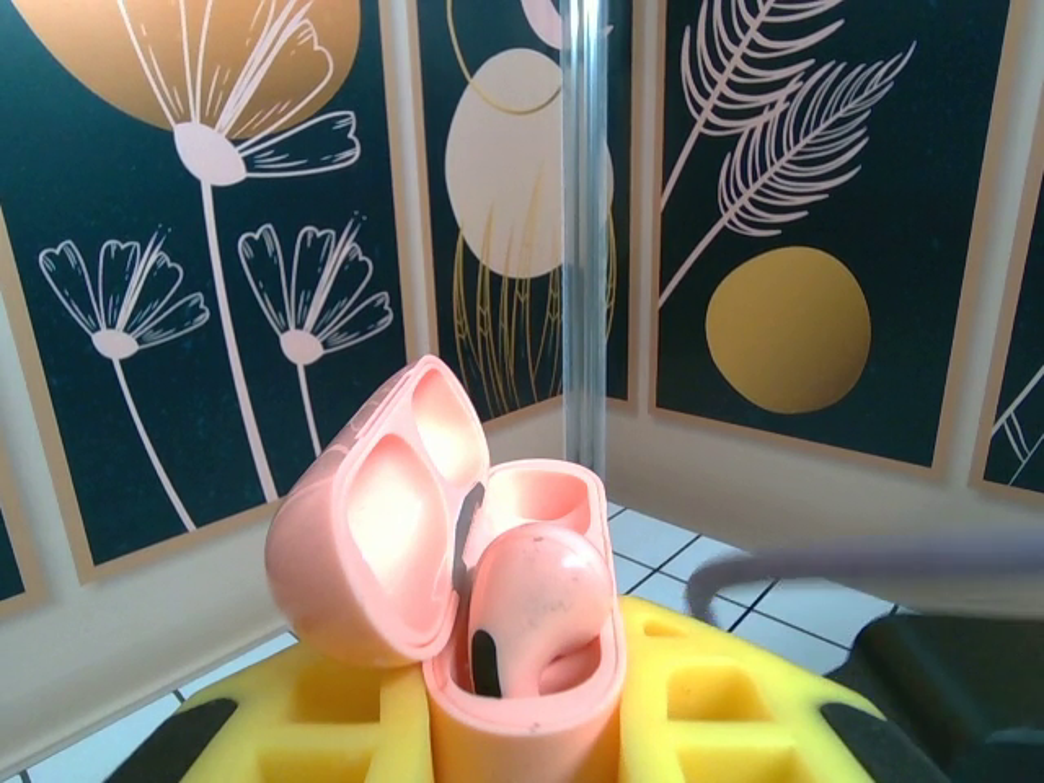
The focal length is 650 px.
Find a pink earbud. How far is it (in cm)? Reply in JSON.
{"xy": [542, 586], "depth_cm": 6.7}
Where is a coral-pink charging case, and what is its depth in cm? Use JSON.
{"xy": [361, 537], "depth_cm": 6.5}
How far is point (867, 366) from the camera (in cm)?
63.8
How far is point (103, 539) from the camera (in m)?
0.49
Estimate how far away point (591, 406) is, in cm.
87.3
